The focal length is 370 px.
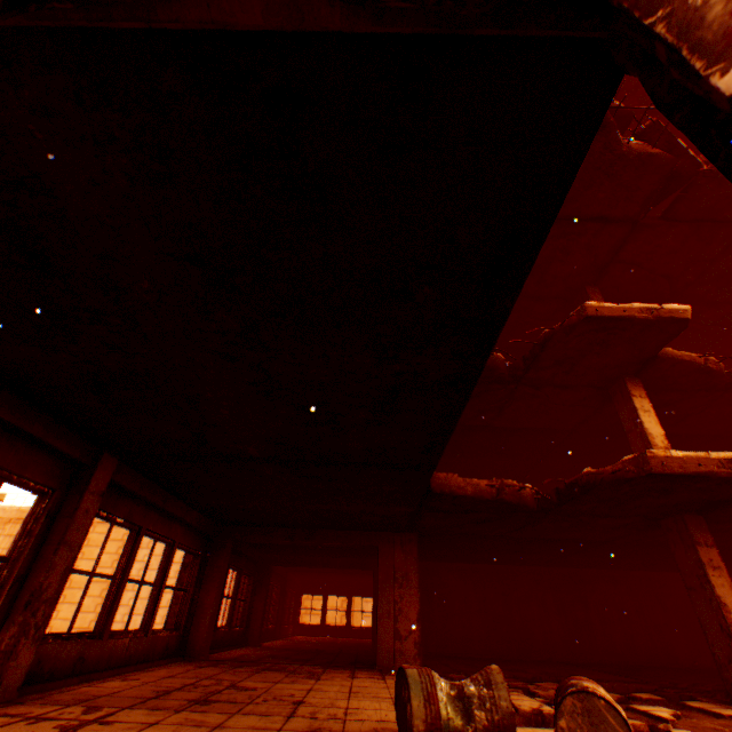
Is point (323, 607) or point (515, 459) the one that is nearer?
point (515, 459)

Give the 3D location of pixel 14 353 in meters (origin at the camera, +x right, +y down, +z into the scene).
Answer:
(-3.14, -0.11, 3.26)

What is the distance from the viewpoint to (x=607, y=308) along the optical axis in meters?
7.03

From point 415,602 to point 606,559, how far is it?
724 cm

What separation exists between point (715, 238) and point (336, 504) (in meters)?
10.8

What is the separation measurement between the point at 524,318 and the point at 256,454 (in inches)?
368

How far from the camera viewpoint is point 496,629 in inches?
475

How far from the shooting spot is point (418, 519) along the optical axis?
7980 millimetres

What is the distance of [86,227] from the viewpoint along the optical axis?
7.03 ft

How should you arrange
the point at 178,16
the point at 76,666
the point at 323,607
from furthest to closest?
the point at 323,607
the point at 76,666
the point at 178,16

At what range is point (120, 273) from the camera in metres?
2.43

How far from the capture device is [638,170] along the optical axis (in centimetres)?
757

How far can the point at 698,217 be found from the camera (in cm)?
845

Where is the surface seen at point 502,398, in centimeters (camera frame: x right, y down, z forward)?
(357, 85, 955)

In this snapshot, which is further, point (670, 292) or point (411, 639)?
point (670, 292)

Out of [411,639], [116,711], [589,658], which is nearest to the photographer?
[116,711]

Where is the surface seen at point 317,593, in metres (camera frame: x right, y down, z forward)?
(-2.81, 13.13, 21.17)

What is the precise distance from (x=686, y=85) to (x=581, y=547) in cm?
1193

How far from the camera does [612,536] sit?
8852 mm

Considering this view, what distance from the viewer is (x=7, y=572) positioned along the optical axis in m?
4.00

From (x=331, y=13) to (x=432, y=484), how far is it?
615cm

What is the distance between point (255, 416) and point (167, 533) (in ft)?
15.6

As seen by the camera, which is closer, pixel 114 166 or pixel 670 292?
pixel 114 166
